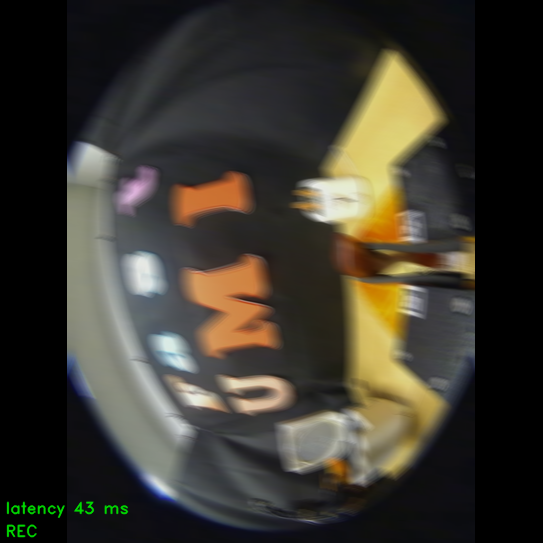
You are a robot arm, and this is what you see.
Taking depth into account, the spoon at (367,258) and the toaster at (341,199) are 0.43 metres apart.
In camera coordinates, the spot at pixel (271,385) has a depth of 0.75 metres.
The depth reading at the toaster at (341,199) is 0.45 metres.
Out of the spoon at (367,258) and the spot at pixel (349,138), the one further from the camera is the spot at pixel (349,138).
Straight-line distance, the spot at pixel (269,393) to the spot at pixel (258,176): 0.99 metres.
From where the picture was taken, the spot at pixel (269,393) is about 0.77 metres away.
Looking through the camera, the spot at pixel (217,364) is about 0.73 metres away.
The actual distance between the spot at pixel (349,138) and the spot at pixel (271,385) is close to 1.08 metres.
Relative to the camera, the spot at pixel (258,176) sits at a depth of 0.63 metres.
